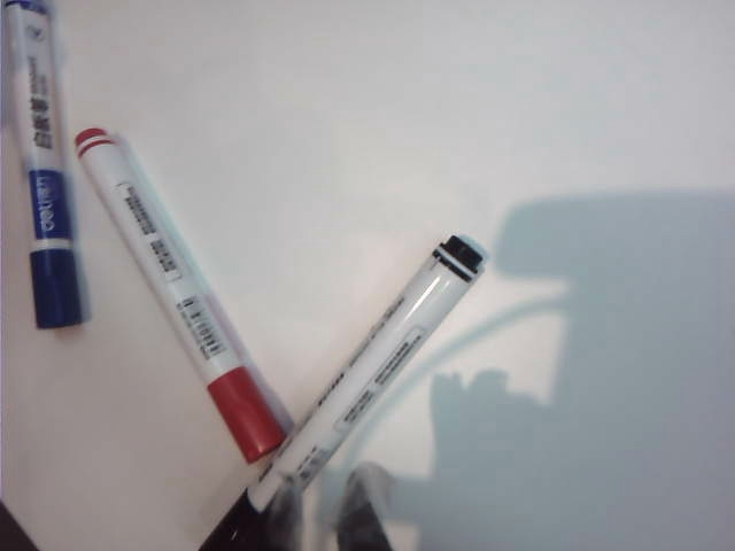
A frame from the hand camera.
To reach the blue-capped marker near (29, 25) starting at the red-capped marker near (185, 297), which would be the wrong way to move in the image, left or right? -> Right
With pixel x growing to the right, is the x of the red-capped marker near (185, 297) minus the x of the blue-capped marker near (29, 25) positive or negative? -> Positive
